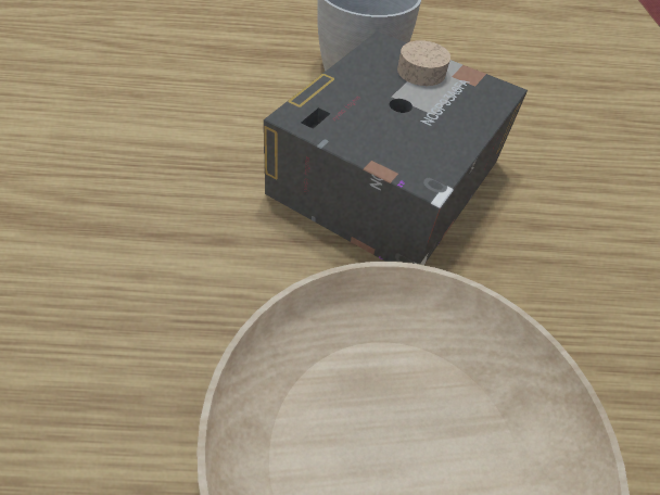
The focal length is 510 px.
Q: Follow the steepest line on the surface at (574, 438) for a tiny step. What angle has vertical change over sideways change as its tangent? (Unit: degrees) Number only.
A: 57
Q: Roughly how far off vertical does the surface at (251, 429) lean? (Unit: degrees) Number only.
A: 48
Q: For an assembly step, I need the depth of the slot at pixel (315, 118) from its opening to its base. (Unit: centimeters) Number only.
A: 0.9
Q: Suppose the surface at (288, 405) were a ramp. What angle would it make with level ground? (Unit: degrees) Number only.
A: 1
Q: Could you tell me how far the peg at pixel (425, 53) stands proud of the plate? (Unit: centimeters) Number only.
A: 1.1
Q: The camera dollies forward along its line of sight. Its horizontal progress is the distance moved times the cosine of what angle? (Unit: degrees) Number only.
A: 51
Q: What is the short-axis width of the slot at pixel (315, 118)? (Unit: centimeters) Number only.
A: 0.8
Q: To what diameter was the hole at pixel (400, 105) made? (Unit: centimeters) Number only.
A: 1.3
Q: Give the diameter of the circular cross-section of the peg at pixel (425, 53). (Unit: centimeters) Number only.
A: 2.8
